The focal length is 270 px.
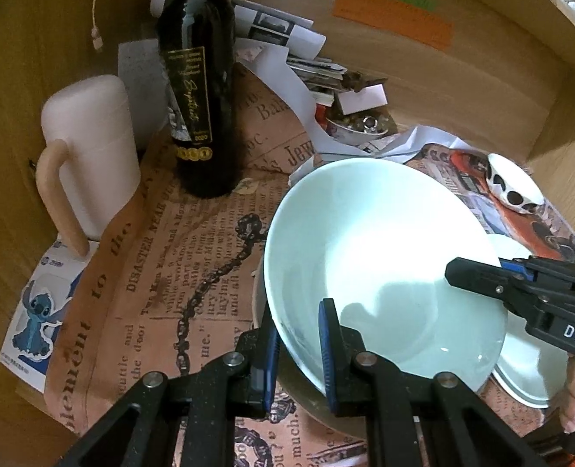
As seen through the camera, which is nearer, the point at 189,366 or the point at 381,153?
the point at 189,366

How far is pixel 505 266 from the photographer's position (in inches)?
5.14

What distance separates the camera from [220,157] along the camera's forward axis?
0.256 metres

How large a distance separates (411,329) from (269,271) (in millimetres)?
107

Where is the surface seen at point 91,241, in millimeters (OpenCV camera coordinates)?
(-173, 6, 190)

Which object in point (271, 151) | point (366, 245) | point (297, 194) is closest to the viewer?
point (297, 194)

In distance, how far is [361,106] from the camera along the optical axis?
34.9 cm

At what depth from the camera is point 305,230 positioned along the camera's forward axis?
150 mm

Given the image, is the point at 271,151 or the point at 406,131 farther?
the point at 406,131

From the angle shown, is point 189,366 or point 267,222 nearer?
point 189,366

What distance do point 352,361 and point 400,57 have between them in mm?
461

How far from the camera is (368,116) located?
36.2cm

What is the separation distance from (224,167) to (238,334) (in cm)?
17.1

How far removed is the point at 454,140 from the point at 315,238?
462mm

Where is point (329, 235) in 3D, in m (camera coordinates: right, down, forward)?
(0.026, 0.001, 0.165)

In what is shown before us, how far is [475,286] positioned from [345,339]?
3.76 inches

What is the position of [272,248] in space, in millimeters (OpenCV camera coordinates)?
(-6, 6, 118)

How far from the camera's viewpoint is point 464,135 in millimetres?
431

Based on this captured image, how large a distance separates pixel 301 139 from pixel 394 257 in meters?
0.183

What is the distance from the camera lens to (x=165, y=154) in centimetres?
27.6

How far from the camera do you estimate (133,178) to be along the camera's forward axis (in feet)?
0.694

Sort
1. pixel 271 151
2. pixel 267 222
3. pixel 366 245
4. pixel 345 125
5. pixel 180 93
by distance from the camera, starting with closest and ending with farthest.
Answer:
pixel 366 245 → pixel 180 93 → pixel 267 222 → pixel 271 151 → pixel 345 125

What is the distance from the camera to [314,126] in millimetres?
328
